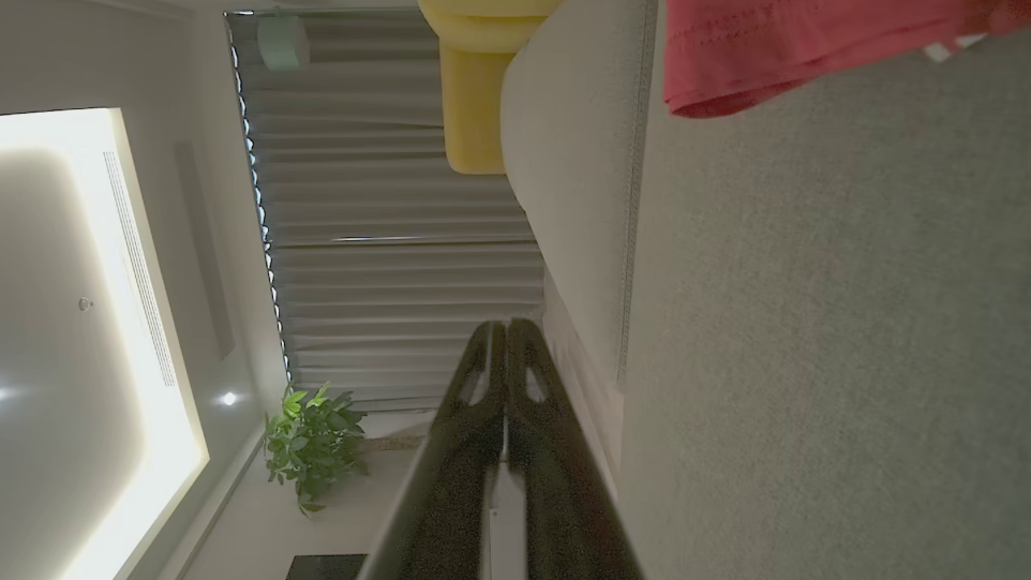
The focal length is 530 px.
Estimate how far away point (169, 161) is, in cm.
313.7
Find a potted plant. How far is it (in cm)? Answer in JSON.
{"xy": [312, 441], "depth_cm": 330.4}
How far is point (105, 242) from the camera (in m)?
2.675
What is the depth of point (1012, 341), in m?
0.116
